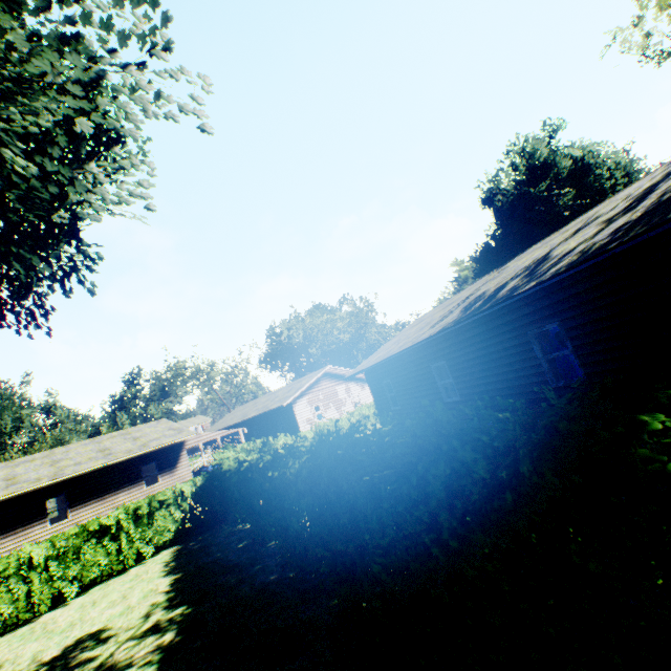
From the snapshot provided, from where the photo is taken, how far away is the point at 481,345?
1102cm

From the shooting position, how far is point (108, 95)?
34.3ft

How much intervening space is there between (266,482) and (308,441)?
2920 mm

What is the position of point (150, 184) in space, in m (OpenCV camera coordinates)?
(-6.66, -5.45, 12.07)

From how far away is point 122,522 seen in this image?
1297 centimetres

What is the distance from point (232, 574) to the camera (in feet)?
30.5

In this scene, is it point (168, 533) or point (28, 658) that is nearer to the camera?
point (28, 658)

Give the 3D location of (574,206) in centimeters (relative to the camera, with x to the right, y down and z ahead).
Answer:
(3537, -1920, 4975)

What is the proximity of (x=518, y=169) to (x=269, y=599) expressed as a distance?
61.3 meters

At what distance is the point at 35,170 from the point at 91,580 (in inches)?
581

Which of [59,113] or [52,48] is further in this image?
[52,48]

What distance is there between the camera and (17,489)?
18250mm

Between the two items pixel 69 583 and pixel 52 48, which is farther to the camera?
pixel 69 583

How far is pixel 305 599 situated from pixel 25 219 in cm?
1094

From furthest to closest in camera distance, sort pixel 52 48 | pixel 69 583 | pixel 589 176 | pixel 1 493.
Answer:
pixel 589 176
pixel 1 493
pixel 69 583
pixel 52 48

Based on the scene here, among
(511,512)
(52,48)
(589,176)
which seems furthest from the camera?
(589,176)

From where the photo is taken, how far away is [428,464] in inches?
121

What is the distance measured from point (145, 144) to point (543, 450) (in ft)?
49.7

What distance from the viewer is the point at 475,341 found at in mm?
11234

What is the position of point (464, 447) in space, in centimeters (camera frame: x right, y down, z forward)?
(105, 91, 273)

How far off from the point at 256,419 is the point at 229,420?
22.5ft

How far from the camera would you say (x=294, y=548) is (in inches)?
299

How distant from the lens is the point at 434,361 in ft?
44.7
